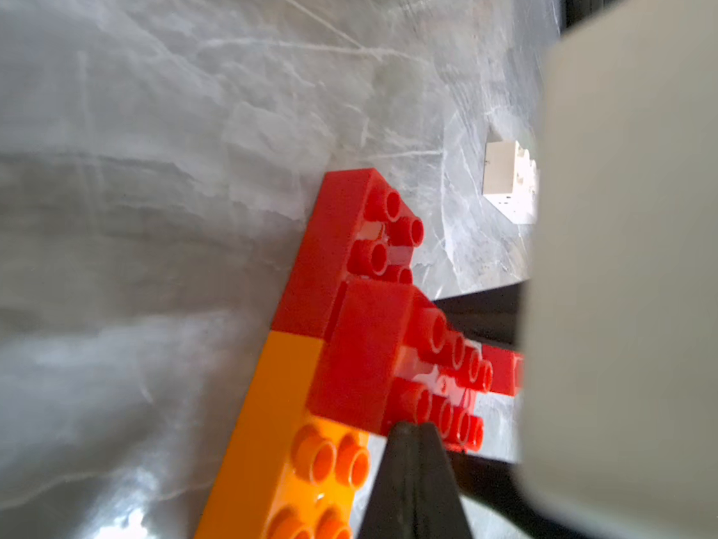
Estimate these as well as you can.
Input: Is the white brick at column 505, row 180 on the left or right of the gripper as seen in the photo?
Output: right
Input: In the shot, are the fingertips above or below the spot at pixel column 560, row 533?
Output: above
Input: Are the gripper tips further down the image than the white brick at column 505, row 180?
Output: yes
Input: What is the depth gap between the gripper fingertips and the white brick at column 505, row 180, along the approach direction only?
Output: 6.7 in
